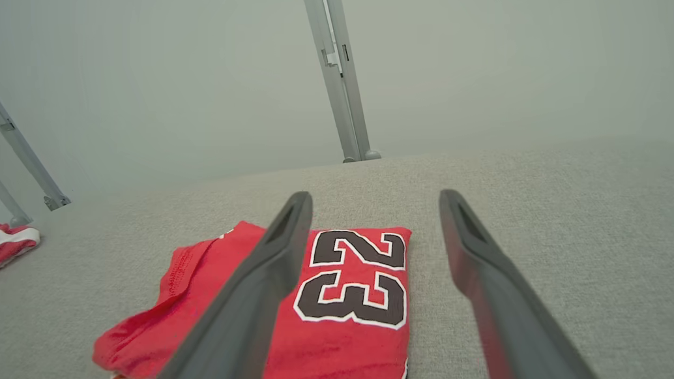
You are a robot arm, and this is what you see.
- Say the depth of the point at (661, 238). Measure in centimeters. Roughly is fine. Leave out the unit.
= 24
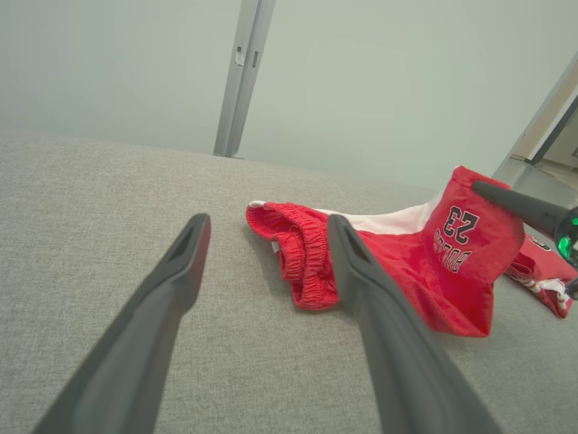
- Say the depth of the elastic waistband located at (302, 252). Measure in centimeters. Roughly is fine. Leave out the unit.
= 24
